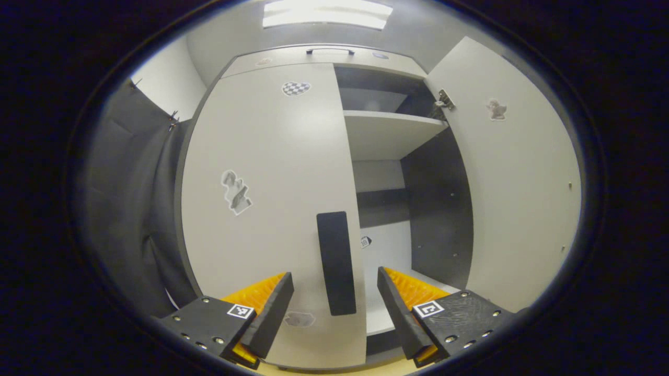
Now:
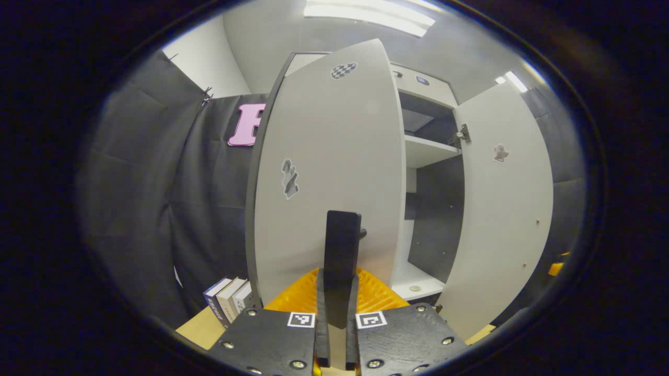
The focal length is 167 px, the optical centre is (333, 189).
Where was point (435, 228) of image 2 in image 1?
[438, 225]
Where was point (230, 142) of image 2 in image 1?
hidden
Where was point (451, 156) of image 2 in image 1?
[438, 133]
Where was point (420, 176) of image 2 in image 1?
[405, 167]
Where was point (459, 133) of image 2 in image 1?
[438, 102]
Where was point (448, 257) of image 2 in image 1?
[463, 259]
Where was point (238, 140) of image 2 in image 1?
hidden
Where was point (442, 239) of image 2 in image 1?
[449, 238]
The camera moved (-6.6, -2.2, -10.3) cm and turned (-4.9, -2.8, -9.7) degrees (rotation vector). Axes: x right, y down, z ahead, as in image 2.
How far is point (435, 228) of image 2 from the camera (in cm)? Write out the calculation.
Match in image 1: (438, 225)
Lens distortion: too large to triangulate
Depth by eye ~ 47.2 cm
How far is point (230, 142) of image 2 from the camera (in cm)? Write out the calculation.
Match in image 1: hidden, so can't triangulate
Depth by eye ~ 75.8 cm
